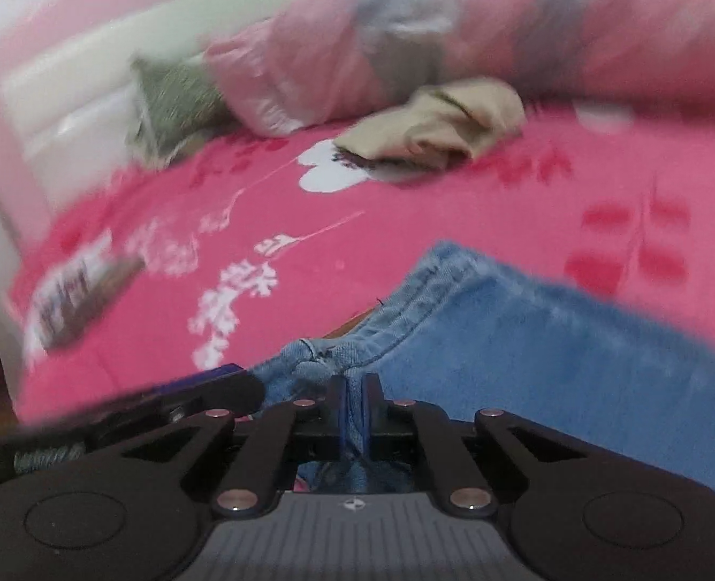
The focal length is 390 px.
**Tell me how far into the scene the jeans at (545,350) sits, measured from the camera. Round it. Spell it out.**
eighteen centimetres

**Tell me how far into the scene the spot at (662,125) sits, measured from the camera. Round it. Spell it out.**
forty centimetres

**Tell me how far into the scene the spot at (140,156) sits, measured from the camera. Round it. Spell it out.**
seventy-eight centimetres

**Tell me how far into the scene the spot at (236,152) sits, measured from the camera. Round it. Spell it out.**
sixty-eight centimetres

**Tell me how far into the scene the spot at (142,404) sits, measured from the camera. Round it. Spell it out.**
twelve centimetres

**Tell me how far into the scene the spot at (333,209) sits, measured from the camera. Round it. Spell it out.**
forty-two centimetres

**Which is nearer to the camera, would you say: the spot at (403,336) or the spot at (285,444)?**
the spot at (285,444)

